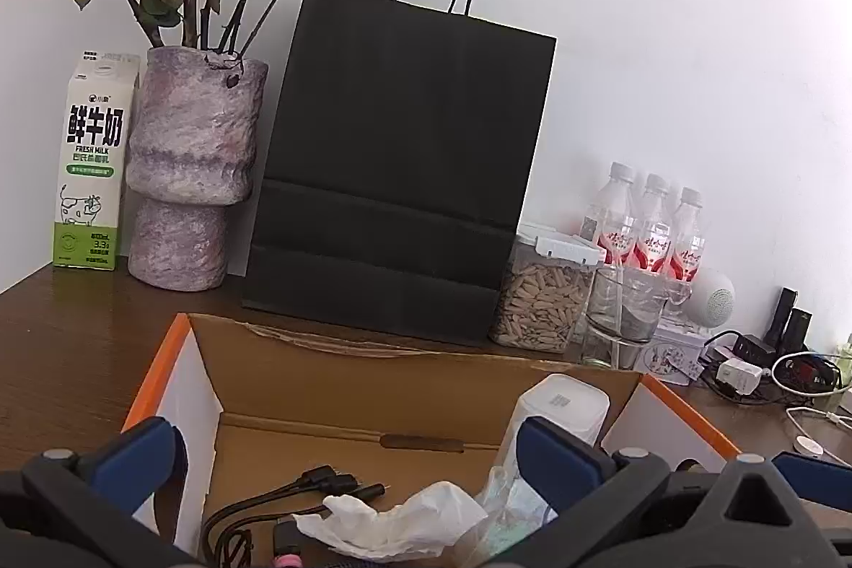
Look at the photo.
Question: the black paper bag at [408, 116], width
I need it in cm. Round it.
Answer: 25 centimetres.

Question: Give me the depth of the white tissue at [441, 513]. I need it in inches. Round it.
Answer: 8 inches.

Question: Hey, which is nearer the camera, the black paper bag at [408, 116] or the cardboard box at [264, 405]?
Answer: The cardboard box.

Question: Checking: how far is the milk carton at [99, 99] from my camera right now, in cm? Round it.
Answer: 48 centimetres.

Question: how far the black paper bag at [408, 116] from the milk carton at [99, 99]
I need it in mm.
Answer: 309 millimetres.

